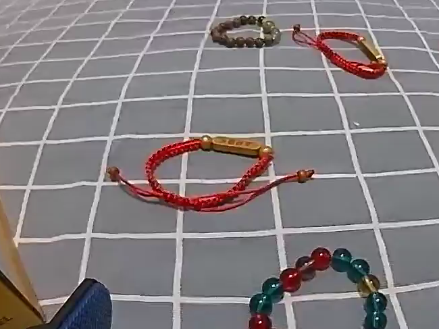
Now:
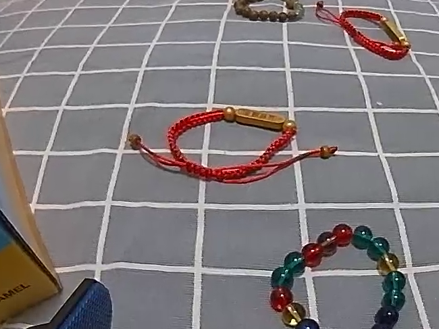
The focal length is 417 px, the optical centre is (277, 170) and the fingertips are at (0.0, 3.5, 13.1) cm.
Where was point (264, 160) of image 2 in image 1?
[241, 187]
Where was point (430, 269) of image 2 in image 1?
[412, 289]
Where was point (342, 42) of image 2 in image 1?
[319, 64]
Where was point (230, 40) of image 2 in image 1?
[207, 68]
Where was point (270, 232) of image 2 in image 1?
[248, 259]
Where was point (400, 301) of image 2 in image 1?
[381, 323]
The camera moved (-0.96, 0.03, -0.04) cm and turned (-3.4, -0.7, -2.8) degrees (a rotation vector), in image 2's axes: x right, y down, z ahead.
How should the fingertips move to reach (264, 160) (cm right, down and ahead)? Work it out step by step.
In image 1: (241, 187)
Lens distortion: small
Corrected for the turn = (241, 187) rotated by (3.4, 0.7, 2.8) degrees = (246, 161)
Shift in x = 246 - 264 = -18 px
Pixels from centre = 246 - 277 = -31 px
Depth = (focal length * move right - pixels from centre * move ahead) / shift = (417 * (-0.96) - (-31) * (-0.04)) / (-18) = (-400.32 - 1.24) / (-18) = -401.56 / (-18) = 22.3 cm
Right of the camera = (x - centre x) * depth / focal length = (264 - 277) * 22.3 / 417 = -0.7 cm
Down from the camera = (y - centre y) * depth / focal length = (160 - 170) * 22.3 / 417 = -0.5 cm
From the fingertips = (right, down, depth) - fingertips = (-0.7, -0.5, 22.3) - (0.0, 3.5, 13.1) = (-0.7, -4.0, 9.2) cm
Between the fingers? no
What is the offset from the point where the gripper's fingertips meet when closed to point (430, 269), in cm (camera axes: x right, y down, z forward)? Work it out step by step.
In image 1: (412, 289)
Lens distortion: too large to triangulate
Depth by eye: about 18.6 cm
Right of the camera: about 7.3 cm
Down from the camera: about 4.8 cm
From the fingertips = (right, down, depth) - fingertips = (7.3, 4.8, 18.6) - (0.0, 3.5, 13.1) = (7.3, 1.3, 5.5) cm
Between the fingers? no
